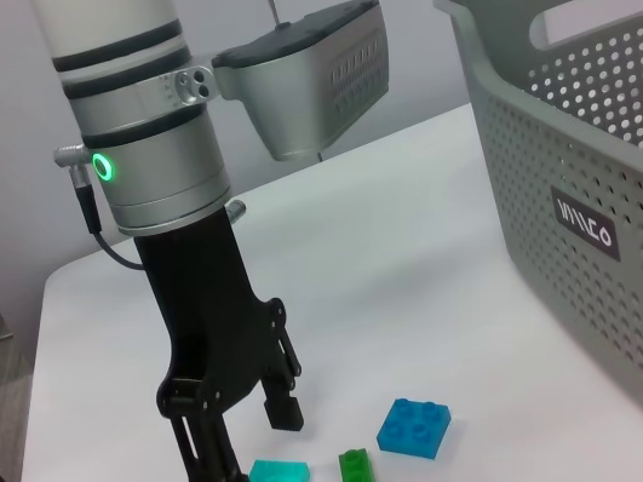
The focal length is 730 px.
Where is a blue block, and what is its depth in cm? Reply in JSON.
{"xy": [415, 426], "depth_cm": 40.5}
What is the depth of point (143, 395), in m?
0.524
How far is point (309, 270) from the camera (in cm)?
59.9
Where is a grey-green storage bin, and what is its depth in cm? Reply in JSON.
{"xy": [558, 113], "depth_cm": 34.3}
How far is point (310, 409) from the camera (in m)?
0.454
